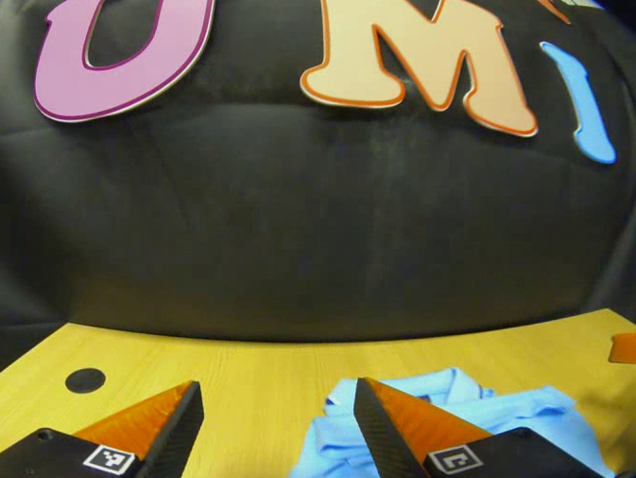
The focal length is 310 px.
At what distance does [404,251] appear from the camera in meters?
0.364

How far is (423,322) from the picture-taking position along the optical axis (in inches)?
16.08

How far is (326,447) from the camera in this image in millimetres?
205

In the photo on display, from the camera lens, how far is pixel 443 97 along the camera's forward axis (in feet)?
1.014

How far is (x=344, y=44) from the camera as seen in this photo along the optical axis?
11.20 inches

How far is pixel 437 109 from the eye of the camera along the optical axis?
0.313 meters

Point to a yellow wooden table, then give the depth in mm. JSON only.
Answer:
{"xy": [245, 389], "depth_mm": 297}

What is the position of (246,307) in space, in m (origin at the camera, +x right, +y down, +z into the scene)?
(-0.091, 0.099, 0.370)

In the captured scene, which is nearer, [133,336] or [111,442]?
[111,442]

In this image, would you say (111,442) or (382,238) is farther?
(382,238)

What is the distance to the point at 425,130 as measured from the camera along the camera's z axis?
12.64 inches

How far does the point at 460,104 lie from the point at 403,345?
381 mm

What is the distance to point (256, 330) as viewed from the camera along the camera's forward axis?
38.7 centimetres

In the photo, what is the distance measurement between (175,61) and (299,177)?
0.699ft

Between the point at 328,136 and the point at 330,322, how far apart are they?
264 millimetres

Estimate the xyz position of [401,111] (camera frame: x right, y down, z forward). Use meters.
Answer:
(0.099, -0.167, 0.313)

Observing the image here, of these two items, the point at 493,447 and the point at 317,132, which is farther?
the point at 317,132

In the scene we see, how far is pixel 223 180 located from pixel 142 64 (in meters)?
0.195
